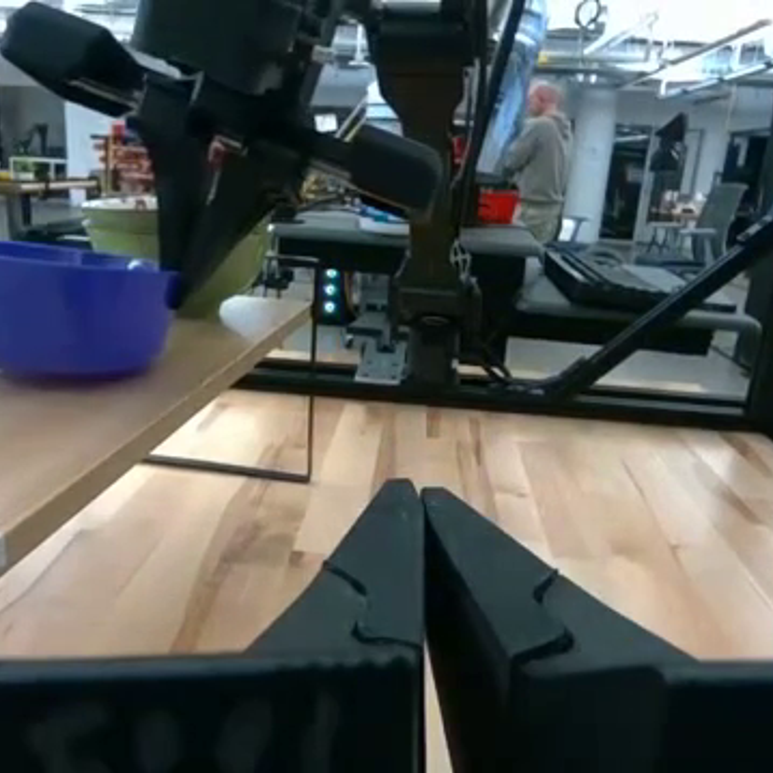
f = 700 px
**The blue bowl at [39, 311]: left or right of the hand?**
left

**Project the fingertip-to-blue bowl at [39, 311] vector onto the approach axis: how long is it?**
157 mm

